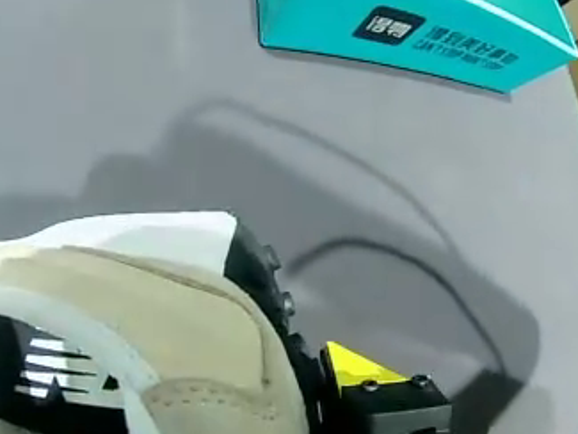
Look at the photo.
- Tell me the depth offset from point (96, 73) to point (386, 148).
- 0.085 m
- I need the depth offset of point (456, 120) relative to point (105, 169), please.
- 0.131 m
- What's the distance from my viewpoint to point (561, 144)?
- 0.504 m
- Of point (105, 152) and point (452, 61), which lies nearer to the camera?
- point (105, 152)
